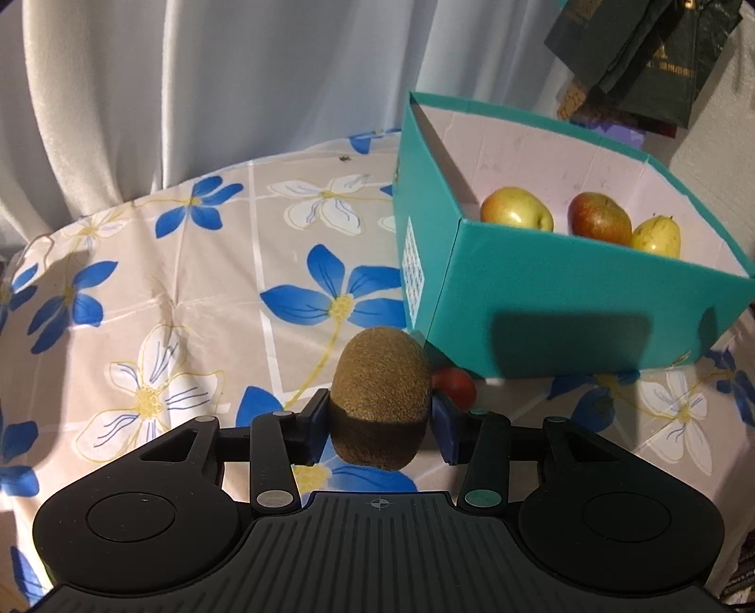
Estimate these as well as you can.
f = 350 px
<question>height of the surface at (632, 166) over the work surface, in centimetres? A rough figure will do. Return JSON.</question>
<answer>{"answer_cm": 9}</answer>
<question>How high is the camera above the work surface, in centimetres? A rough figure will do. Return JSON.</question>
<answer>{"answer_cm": 18}</answer>
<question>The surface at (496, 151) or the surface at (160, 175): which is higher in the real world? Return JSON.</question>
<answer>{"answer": "surface at (496, 151)"}</answer>
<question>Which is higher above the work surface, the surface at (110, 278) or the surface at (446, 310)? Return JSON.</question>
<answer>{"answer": "surface at (446, 310)"}</answer>
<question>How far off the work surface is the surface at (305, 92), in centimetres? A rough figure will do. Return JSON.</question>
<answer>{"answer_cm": 7}</answer>
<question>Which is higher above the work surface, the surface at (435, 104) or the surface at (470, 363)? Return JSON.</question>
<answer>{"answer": "surface at (435, 104)"}</answer>
